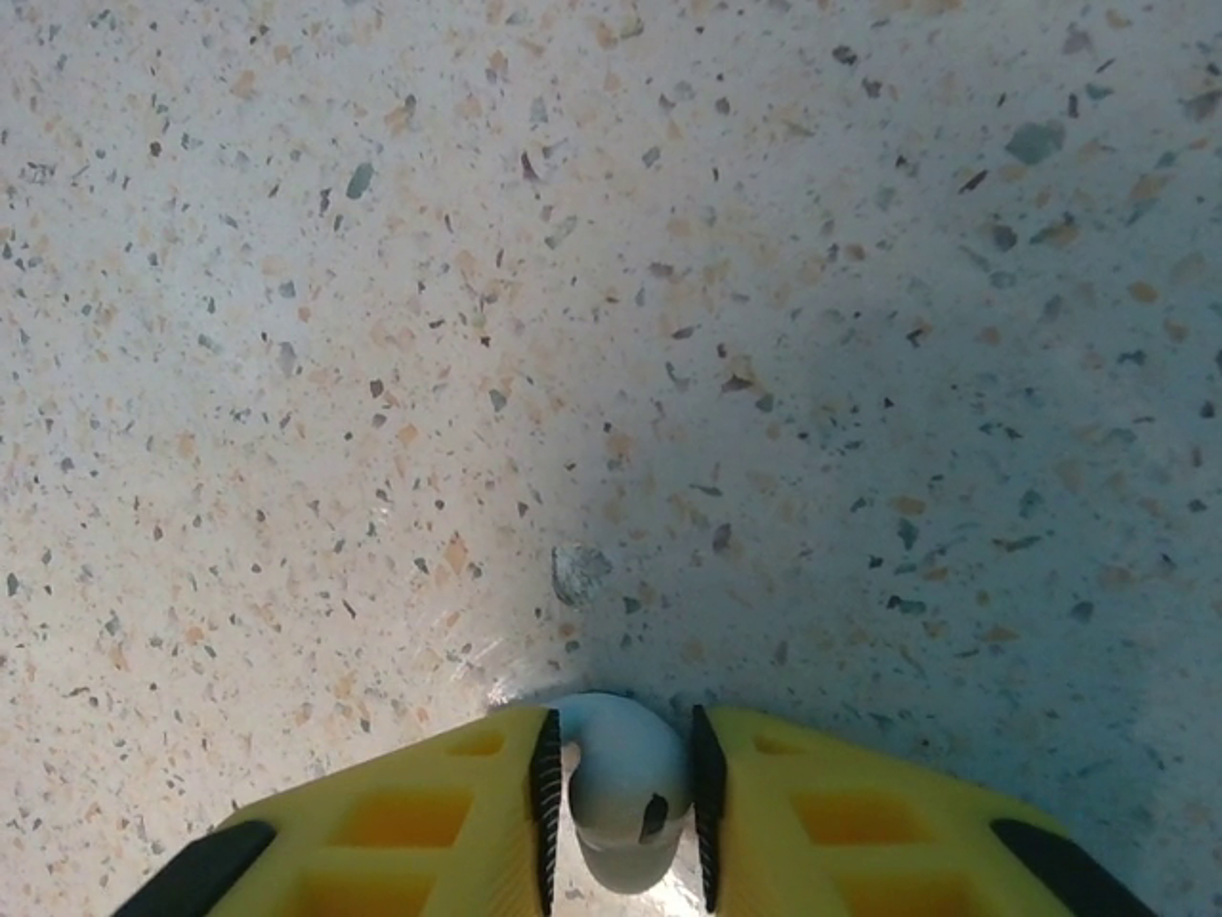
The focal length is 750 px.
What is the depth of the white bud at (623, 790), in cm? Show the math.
True span ≈ 1.5 cm
Edges: (567, 800), (688, 779)
Span in pixels = sqrt((688 - 567)^2 + (800 - 779)^2) = 123 px
Distance from the camera = focal length * true span / span in pixels = 750 * 1.5 / 123 = 9.1 cm
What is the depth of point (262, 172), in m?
0.112
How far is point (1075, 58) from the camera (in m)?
0.075
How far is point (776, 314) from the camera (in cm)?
8.7
